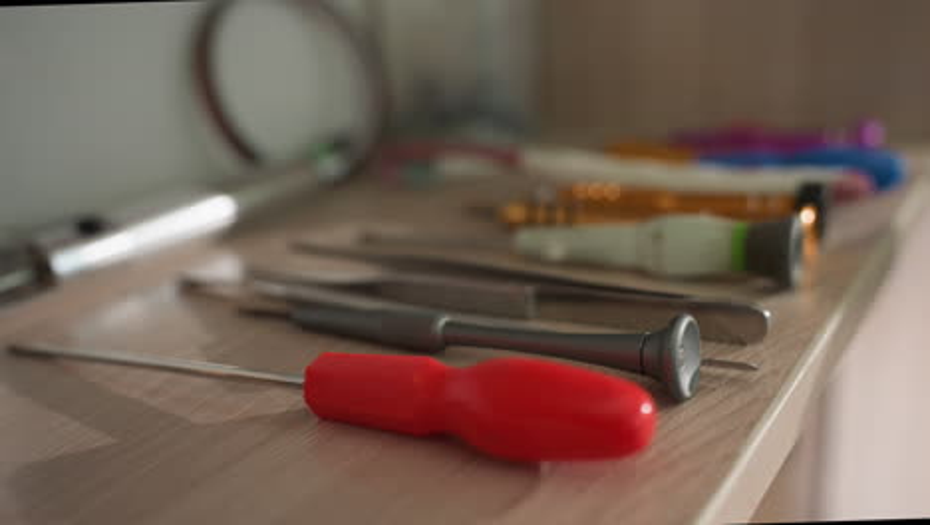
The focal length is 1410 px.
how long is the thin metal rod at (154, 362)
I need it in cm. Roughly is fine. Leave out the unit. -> 7
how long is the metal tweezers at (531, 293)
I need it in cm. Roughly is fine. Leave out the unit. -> 13
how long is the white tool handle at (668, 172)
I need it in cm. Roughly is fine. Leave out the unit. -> 11
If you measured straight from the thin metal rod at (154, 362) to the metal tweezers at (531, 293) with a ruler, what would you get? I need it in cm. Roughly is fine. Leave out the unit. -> 9
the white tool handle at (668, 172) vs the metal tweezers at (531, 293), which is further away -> white tool handle
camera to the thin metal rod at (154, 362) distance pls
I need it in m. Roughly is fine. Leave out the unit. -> 0.33
